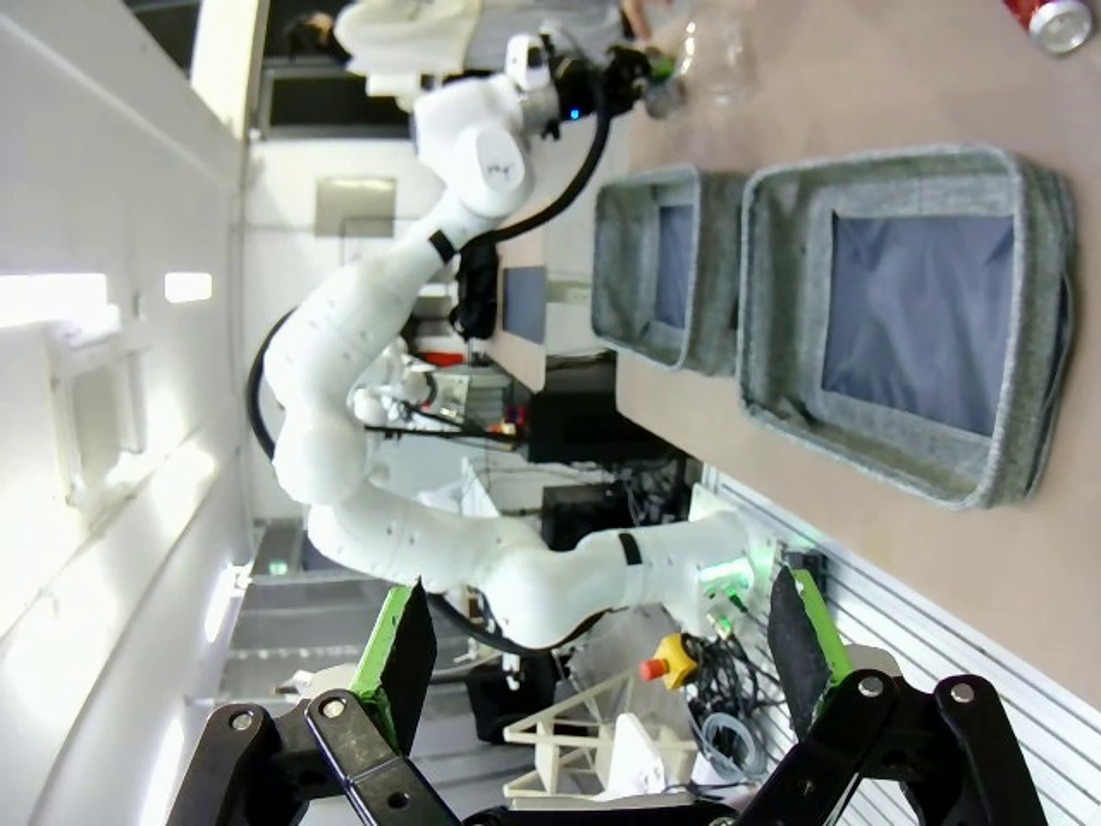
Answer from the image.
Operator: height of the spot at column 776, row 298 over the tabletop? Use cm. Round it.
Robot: Its height is 5 centimeters.
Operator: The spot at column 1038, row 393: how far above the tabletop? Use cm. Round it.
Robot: It's 3 centimeters up.
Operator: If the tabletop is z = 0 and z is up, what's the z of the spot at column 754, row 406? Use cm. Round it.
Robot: It's 7 centimeters up.
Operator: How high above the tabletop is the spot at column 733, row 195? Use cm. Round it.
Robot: Its height is 4 centimeters.
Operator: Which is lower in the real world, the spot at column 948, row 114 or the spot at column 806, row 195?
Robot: The spot at column 948, row 114 is lower.
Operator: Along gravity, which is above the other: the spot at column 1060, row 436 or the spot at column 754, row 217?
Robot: The spot at column 754, row 217 is higher.
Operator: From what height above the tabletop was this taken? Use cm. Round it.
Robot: The camera is at 40 centimeters.
